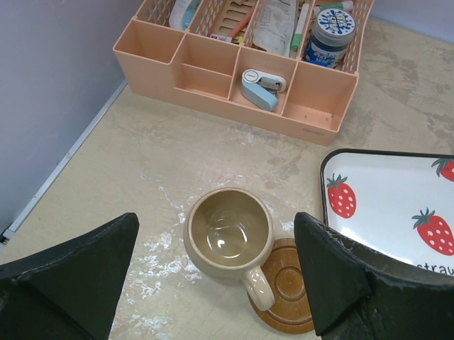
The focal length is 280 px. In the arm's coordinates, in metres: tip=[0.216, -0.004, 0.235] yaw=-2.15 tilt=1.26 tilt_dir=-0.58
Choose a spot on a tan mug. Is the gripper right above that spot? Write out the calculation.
Tan mug: at (228, 237)
Spot straight below the gripper: (218, 263)
Offset right in the image ≈ 0.011 m
Offset up in the image ≈ 0.032 m
Image right, in the arm's axes = (cos(yaw), sin(yaw)) = (cos(-2.15), sin(-2.15)) = (-0.547, -0.837)
Image up, in the arm's axes = (-sin(yaw), cos(yaw)) = (0.837, -0.547)
Move = offset right · image right + offset up · image up = 0.011 · (-0.547, -0.837) + 0.032 · (0.837, -0.547) = (0.021, -0.027) m
New position = tip + move = (0.216, -0.004) + (0.021, -0.027) = (0.237, -0.031) m
Length of the move = √(0.021² + (-0.027)²) = 0.034 m
Lined up (within 0.02 m)? 0.034 ≥ 0.02, so no
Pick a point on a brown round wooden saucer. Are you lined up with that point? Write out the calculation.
Brown round wooden saucer: at (289, 315)
Spot straight below the gripper: (218, 263)
Offset right in the image ≈ 0.082 m
Offset up in the image ≈ -0.058 m
Image right, in the arm's axes = (cos(yaw), sin(yaw)) = (cos(-2.15), sin(-2.15)) = (-0.547, -0.837)
Image up, in the arm's axes = (-sin(yaw), cos(yaw)) = (0.837, -0.547)
Move = offset right · image right + offset up · image up = 0.082 · (-0.547, -0.837) + (-0.058) · (0.837, -0.547) = (-0.093, -0.037) m
New position = tip + move = (0.216, -0.004) + (-0.093, -0.037) = (0.123, -0.041) m
Length of the move = √((-0.093)² + (-0.037)²) = 0.100 m
Lined up (within 0.02 m)? 0.100 ≥ 0.02, so no
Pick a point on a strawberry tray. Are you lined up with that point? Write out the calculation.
Strawberry tray: at (386, 200)
Spot straight below the gripper: (218, 263)
Offset right in the image ≈ 0.235 m
Offset up in the image ≈ 0.086 m
Image right, in the arm's axes = (cos(yaw), sin(yaw)) = (cos(-2.15), sin(-2.15)) = (-0.547, -0.837)
Image up, in the arm's axes = (-sin(yaw), cos(yaw)) = (0.837, -0.547)
Move = offset right · image right + offset up · image up = 0.235 · (-0.547, -0.837) + 0.086 · (0.837, -0.547) = (-0.057, -0.244) m
New position = tip + move = (0.216, -0.004) + (-0.057, -0.244) = (0.159, -0.248) m
Length of the move = √((-0.057)² + (-0.244)²) = 0.251 m
Lined up (within 0.02 m)? 0.251 ≥ 0.02, so no
